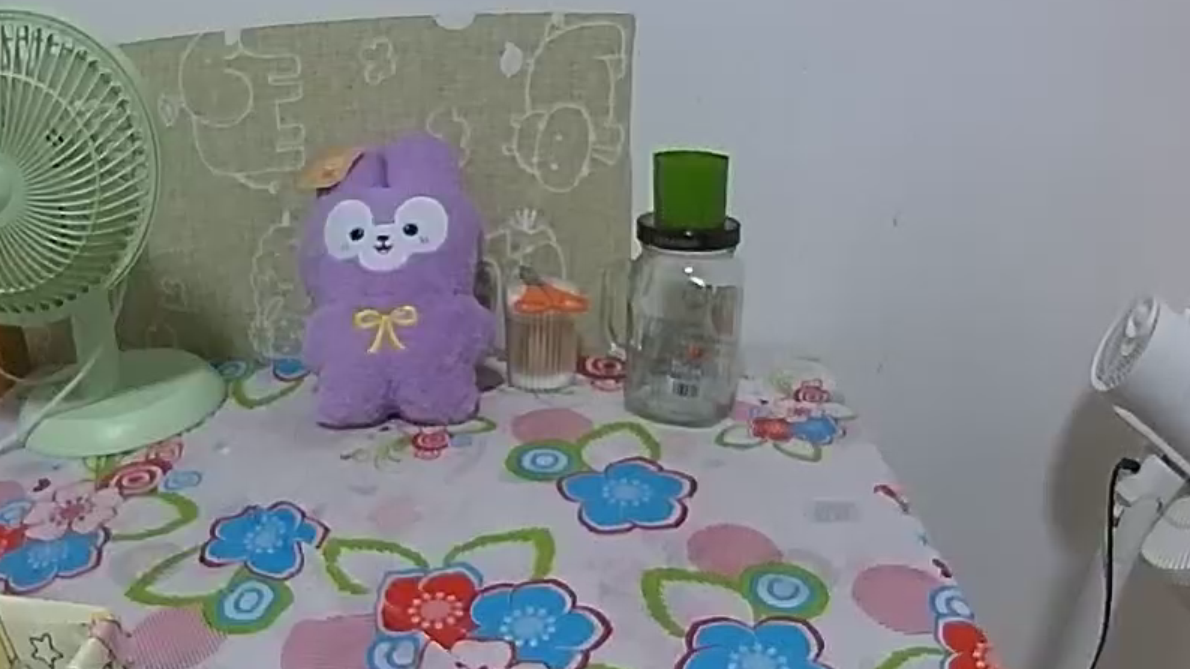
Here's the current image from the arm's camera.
**Question:** For someone standing across from the camera and looking straight back at it, is the green fan to the left or right of the purple plush toy?
**Answer:** right

**Question:** If you slide a sheet of paper down over the printed photo from its top edge, which of the green fan or the purple plush toy gets hidden first?
**Answer:** the green fan

**Question:** If the image were rotated 90 degrees counterclockwise, would the green fan be above or below the purple plush toy?
**Answer:** below

